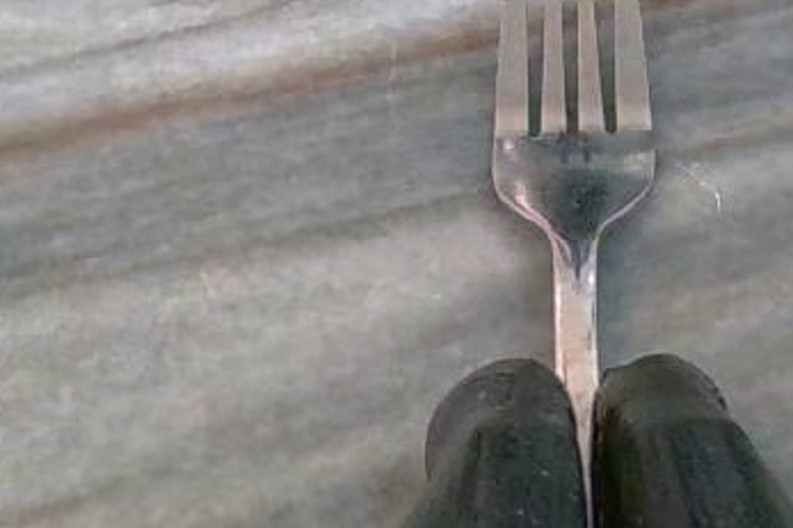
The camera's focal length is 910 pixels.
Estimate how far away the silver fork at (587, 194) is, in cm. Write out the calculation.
Physical size ~ 2.1 cm
Endpoints: (499, 194), (643, 194)
Size in the image = 643 - 499 = 144 px
Distance = focal length * physical size / size in the image = 910 * 2.1 / 144 = 13.3 cm
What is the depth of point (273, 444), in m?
0.115
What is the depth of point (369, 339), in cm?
12.3
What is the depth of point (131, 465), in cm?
11.5
